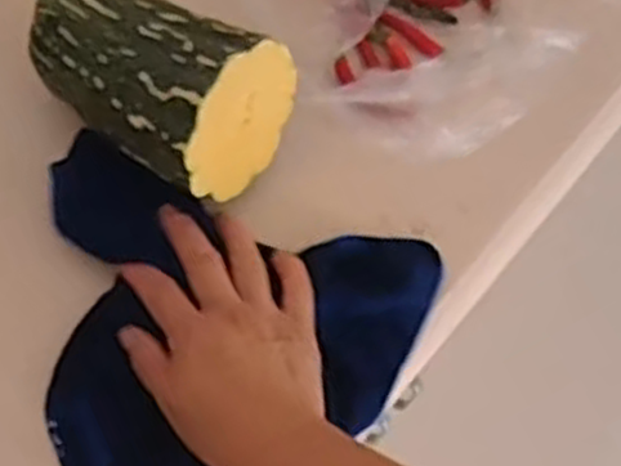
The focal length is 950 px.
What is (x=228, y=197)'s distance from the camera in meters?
0.537

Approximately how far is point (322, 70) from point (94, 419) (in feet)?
0.861

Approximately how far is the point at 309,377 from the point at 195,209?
0.383 feet

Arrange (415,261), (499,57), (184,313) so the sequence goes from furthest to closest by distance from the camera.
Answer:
(499,57) → (415,261) → (184,313)

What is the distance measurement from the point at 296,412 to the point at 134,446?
88 millimetres

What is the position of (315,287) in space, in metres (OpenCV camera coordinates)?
(0.002, 0.030, 0.529)

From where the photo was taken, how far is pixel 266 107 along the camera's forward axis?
534 millimetres

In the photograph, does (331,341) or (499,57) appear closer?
(331,341)

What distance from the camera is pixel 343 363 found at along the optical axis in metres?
0.510

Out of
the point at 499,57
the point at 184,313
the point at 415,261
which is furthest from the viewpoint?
the point at 499,57

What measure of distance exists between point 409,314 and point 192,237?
0.126m

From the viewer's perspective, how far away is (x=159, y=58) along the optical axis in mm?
499

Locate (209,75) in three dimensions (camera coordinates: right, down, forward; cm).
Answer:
(-5.1, -7.9, 48.8)

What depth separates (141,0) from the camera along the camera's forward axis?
0.544 meters

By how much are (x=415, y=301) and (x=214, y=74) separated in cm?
16.5

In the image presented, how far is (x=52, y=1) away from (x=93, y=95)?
57 millimetres

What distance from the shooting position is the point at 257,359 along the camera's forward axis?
48.1 centimetres

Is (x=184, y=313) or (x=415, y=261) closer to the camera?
(x=184, y=313)

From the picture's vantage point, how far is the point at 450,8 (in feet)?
2.110

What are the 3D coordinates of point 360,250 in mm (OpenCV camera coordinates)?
(27, 10, 542)

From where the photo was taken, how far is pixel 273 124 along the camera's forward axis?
548 millimetres

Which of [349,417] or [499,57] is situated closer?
[349,417]

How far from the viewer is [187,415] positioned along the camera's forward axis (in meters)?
0.481
